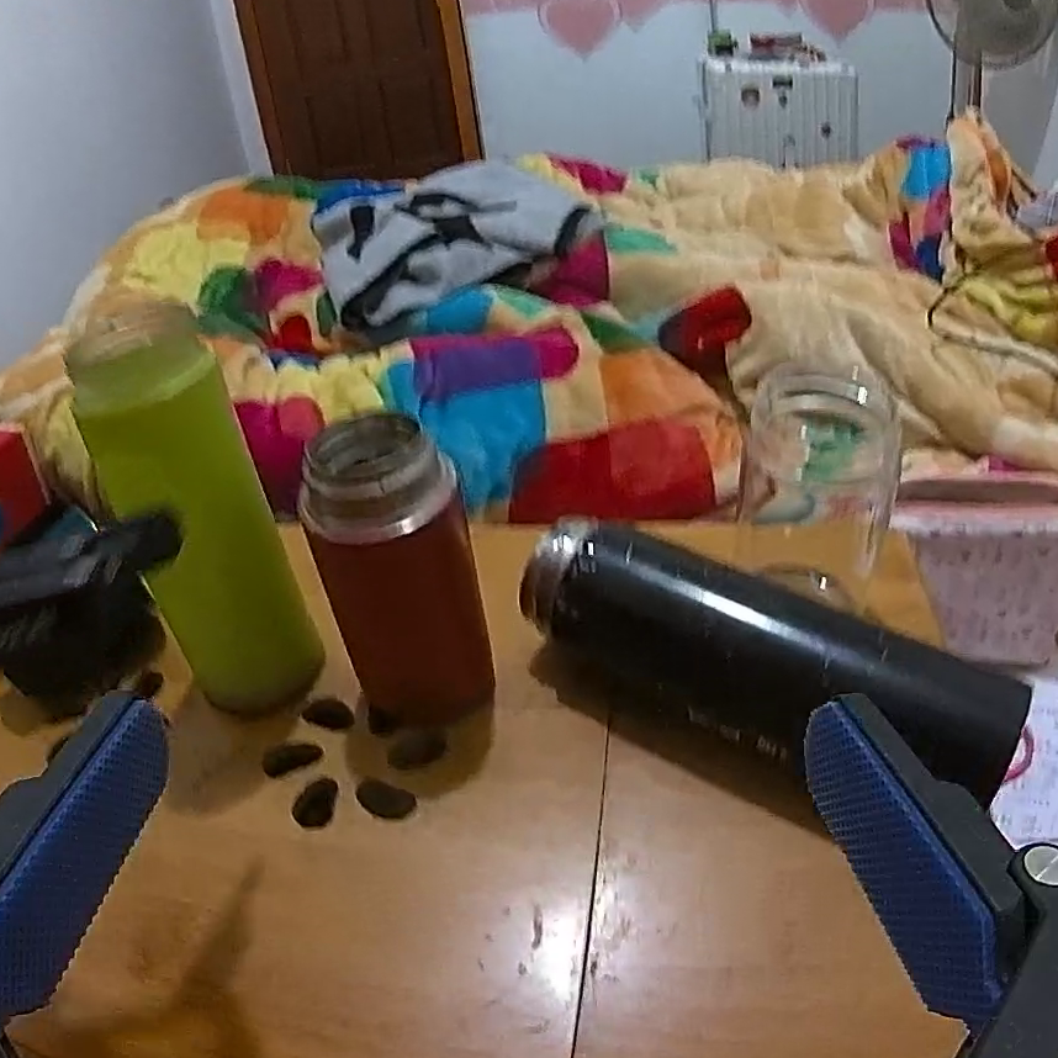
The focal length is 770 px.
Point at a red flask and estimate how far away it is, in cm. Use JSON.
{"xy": [392, 572], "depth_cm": 26.9}
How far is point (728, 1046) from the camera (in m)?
0.191
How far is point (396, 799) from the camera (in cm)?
29.1
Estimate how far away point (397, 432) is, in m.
0.273
